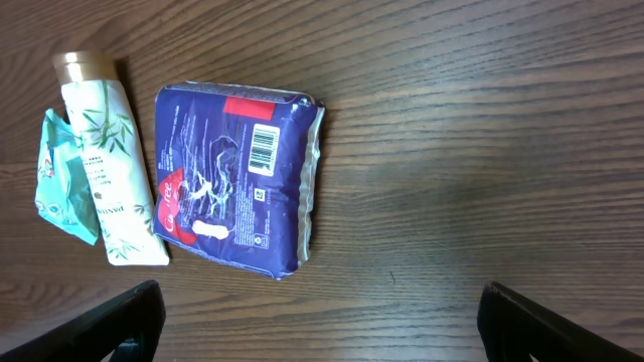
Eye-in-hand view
- Robot: what's my move to the barcode at (265, 142) in my own frame, on all axes?
[a] left: 37 millimetres / up: 3 millimetres / forward: 136 millimetres [b] right: 37 millimetres / up: 3 millimetres / forward: 136 millimetres
- [a] left: 37 millimetres / up: 3 millimetres / forward: 136 millimetres
- Align with the teal pouch at (63, 194): left or right?
[a] right [b] left
- [b] left
- Determine the axial distance between the fingertips and the teal pouch at (63, 194).
[a] 50 millimetres [b] 222 millimetres [c] 105 millimetres
- [b] 222 millimetres
